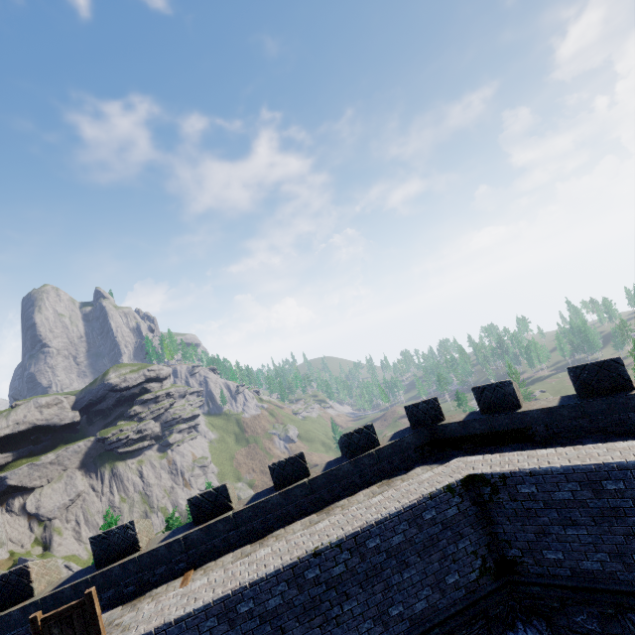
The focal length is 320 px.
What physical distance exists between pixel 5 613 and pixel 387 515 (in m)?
11.3

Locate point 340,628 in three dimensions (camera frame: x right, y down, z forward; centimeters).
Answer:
(51, 680, 695)

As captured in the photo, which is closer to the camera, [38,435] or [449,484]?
[449,484]

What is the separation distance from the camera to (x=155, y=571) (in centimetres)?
987

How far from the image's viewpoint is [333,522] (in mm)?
7930

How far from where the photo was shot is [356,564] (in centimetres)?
723

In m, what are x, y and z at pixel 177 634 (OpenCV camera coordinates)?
(-2.84, 6.42, 6.43)

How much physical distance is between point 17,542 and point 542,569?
8920 cm

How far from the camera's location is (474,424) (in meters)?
11.6

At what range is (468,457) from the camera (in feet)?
29.0

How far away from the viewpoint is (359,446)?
12.0m

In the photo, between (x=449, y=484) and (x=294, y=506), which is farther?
(x=294, y=506)

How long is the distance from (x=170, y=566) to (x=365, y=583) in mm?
6593

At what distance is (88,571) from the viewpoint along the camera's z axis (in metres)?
9.88

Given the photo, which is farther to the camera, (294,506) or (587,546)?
(294,506)

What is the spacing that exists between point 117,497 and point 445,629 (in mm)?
87969

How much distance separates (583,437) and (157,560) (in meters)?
13.8

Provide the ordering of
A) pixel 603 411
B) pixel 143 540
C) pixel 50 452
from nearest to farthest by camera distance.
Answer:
pixel 603 411, pixel 143 540, pixel 50 452

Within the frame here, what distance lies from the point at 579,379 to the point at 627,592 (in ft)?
17.9

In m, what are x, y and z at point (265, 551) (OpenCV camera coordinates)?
(-1.26, 5.67, 7.71)

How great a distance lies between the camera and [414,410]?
12.7m

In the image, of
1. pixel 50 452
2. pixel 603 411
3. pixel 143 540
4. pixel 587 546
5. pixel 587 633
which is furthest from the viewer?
pixel 50 452

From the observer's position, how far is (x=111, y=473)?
74812mm
